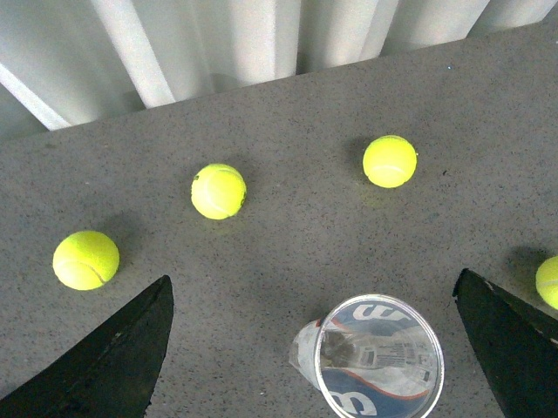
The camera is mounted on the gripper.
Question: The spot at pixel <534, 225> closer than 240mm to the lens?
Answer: No

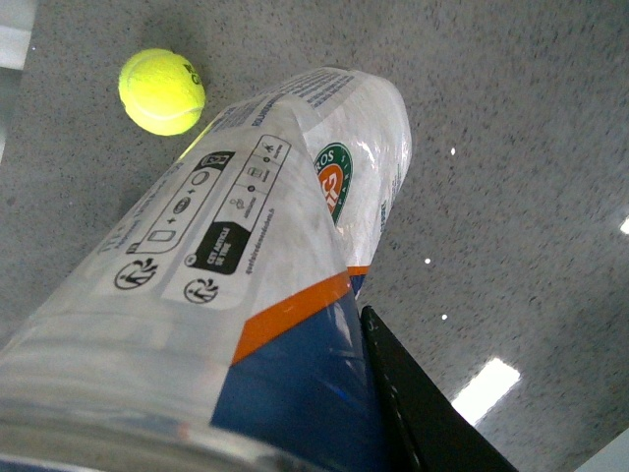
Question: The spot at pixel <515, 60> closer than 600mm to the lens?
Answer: Yes

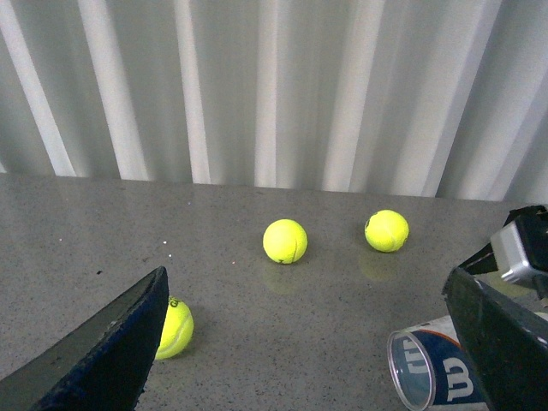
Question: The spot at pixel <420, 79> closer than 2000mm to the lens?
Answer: Yes

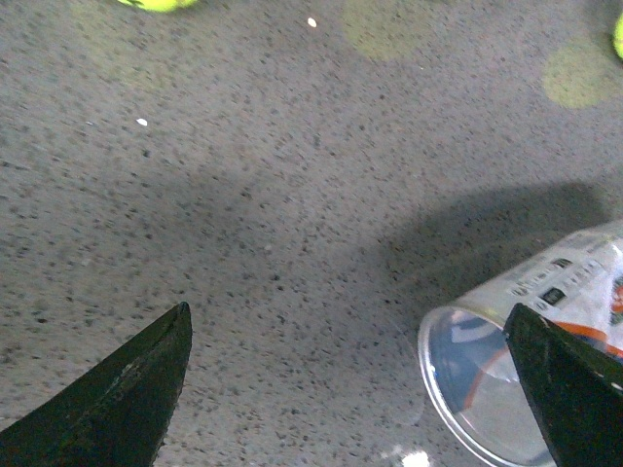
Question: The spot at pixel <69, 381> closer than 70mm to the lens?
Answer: No

